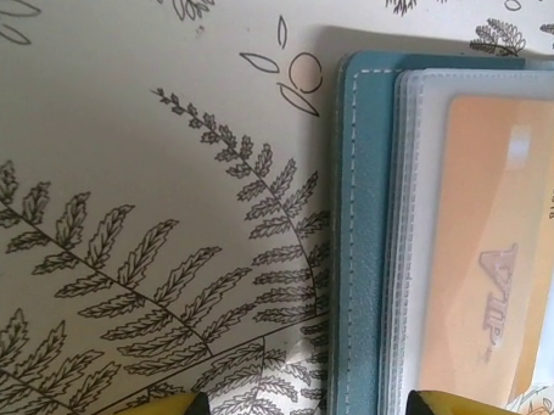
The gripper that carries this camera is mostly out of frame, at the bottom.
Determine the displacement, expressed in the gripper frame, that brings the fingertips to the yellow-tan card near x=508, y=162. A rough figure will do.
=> Approximately 0.05 m right, 0.04 m up and 0.04 m forward.
